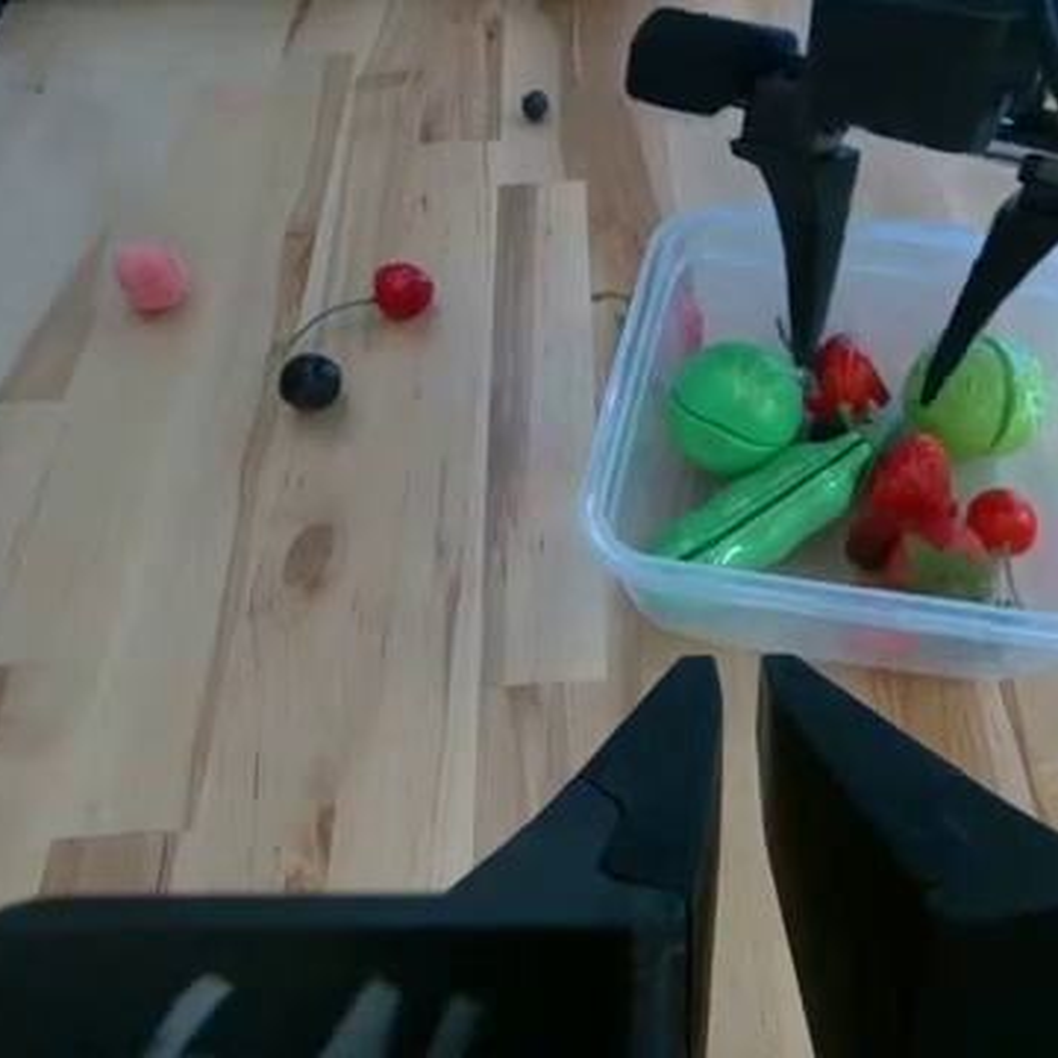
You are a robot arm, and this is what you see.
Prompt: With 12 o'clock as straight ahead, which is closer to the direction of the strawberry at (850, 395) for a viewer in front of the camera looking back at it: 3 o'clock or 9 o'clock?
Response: 9 o'clock

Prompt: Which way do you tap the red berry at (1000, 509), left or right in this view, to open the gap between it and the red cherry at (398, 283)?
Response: right

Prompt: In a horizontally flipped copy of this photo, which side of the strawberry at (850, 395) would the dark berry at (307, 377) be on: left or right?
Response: right

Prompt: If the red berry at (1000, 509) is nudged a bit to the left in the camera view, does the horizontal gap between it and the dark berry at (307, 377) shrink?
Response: yes

